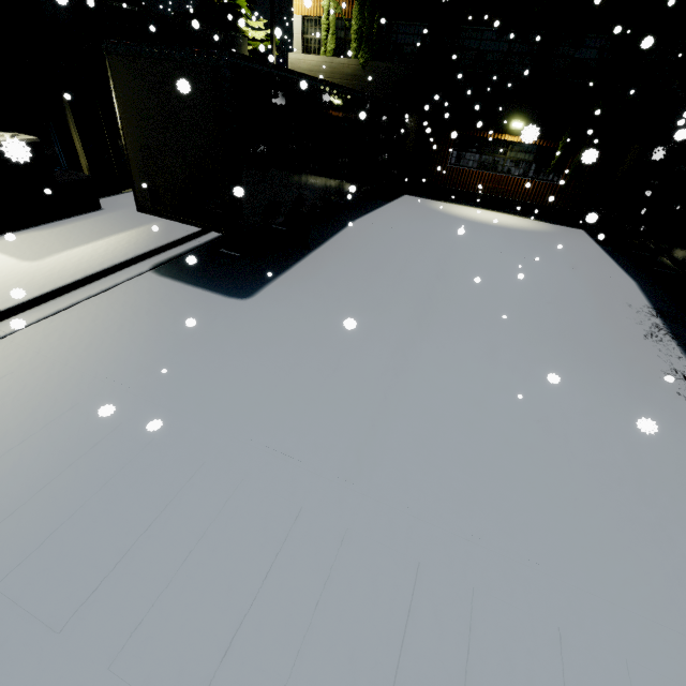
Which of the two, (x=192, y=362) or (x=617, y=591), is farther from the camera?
(x=192, y=362)

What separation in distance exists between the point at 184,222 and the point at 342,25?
16.7 meters

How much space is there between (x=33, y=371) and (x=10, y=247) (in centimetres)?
478

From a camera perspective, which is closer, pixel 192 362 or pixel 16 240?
pixel 192 362

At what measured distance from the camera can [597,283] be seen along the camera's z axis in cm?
1024

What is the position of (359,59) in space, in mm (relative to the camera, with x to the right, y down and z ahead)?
(824, -14064, 17016)

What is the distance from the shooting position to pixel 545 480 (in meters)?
4.65

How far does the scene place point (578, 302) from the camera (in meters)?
9.07

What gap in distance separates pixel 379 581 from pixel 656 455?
4.75 m

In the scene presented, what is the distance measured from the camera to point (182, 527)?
3.75m

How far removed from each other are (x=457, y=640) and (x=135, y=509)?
11.7 feet

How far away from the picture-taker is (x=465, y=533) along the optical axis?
399 cm

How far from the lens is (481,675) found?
9.93 ft

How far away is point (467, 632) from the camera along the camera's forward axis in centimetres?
324

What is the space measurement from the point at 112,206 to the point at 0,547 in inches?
412

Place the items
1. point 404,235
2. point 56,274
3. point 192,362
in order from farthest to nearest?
point 404,235 → point 56,274 → point 192,362

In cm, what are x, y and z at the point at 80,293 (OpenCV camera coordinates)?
(-541, -103, 709)

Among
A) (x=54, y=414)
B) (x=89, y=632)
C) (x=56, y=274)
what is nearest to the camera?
(x=89, y=632)

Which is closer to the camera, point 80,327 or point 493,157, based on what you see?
point 80,327

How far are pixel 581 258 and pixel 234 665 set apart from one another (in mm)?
14437

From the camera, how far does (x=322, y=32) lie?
17094 millimetres

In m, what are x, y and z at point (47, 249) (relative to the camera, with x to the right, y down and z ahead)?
(-6.97, -2.21, 8.09)

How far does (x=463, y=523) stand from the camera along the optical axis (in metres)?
4.08
